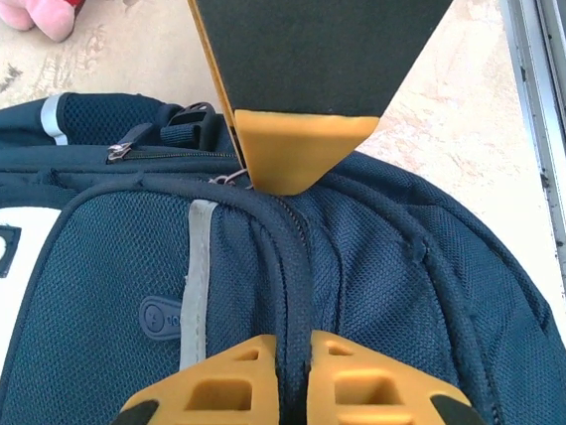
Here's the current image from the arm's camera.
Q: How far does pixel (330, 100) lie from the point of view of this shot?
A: Approximately 7.8cm.
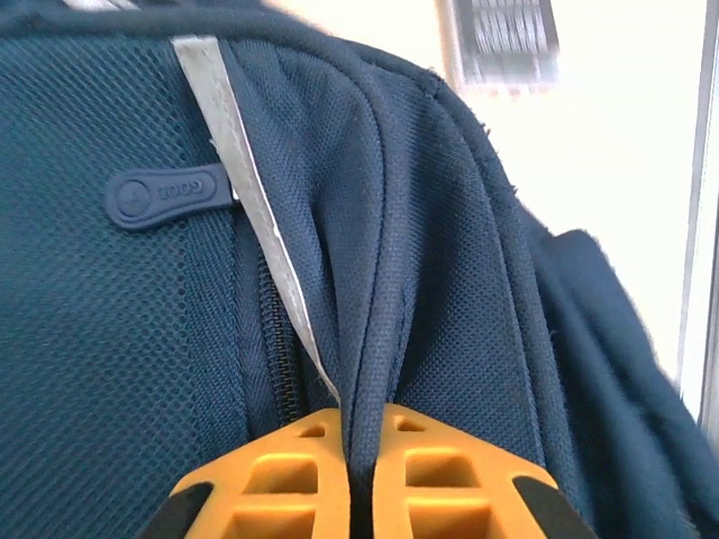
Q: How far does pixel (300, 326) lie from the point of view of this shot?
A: Approximately 9.8cm.
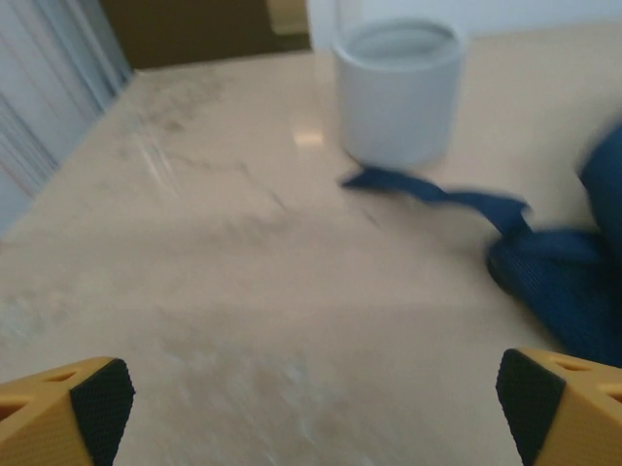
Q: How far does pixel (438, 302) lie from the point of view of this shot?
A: Approximately 18.5cm.
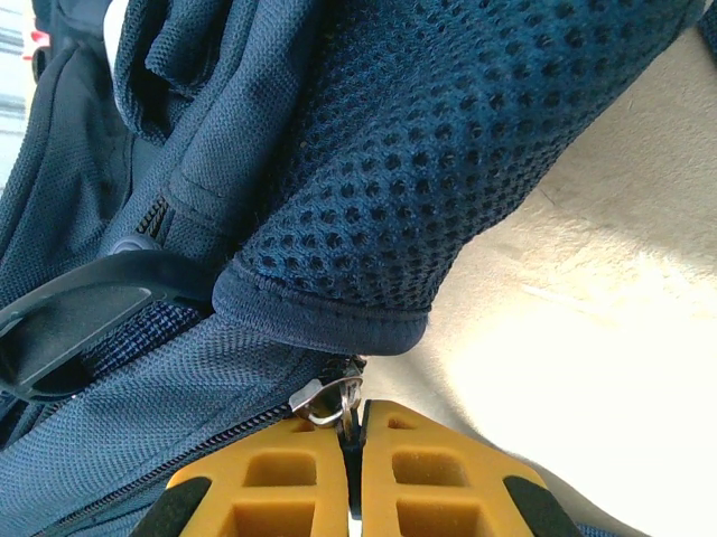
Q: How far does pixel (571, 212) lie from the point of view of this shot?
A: Approximately 14.3cm.
